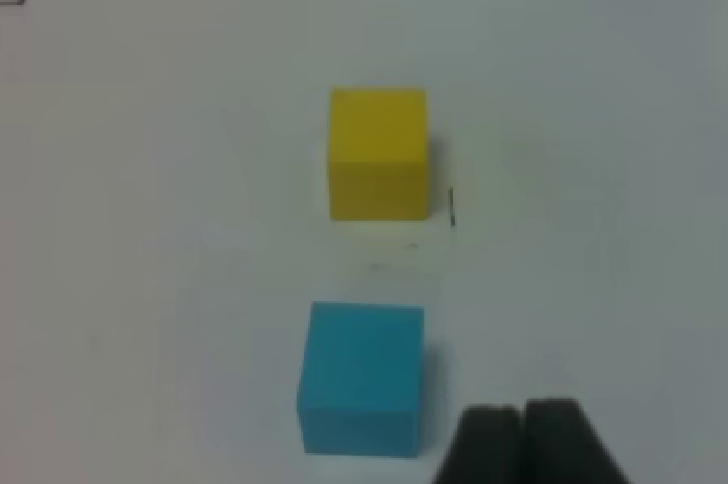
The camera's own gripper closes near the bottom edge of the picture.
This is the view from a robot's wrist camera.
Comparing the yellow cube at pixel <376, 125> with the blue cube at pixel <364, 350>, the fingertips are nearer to the blue cube.
